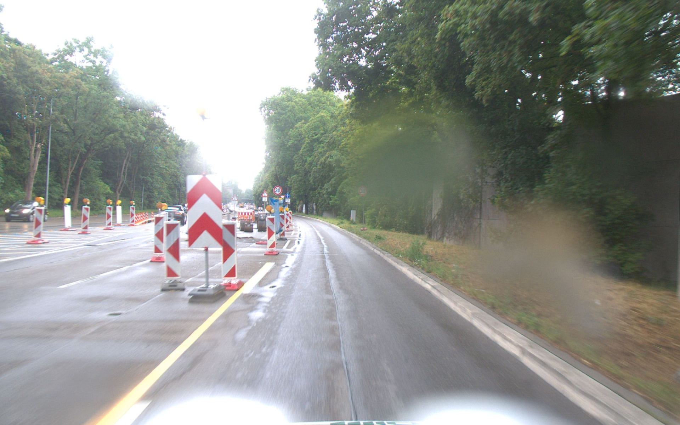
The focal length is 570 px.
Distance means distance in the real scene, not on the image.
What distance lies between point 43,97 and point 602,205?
1930 inches

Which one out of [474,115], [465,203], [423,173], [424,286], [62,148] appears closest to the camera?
[424,286]

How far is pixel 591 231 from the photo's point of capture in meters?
13.0

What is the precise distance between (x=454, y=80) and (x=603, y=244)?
845 cm

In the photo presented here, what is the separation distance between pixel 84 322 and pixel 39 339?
1124 mm

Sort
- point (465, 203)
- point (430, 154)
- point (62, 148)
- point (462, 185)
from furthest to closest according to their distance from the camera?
point (62, 148)
point (430, 154)
point (465, 203)
point (462, 185)

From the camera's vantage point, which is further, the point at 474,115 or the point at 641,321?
the point at 474,115

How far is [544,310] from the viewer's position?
7.64 metres

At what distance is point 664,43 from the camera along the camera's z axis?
697cm

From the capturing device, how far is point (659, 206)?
13.9m

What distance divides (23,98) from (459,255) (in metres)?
43.1

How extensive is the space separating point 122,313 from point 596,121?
34.5ft

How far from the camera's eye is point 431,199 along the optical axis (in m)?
35.8

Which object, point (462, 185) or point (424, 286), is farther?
point (462, 185)

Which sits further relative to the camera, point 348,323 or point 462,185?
point 462,185

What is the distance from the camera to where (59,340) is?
21.7 feet

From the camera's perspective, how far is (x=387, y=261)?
58.6ft

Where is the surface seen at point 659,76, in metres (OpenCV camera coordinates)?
(4.43, -1.78, 8.06)

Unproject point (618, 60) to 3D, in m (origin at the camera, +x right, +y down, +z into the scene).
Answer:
(3.43, -1.77, 7.17)

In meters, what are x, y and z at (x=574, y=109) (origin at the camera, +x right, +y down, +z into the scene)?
(5.18, -2.16, 12.97)

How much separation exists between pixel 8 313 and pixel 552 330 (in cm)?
743

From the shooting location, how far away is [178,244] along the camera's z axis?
11.2 meters

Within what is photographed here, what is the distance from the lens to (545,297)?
9.25m
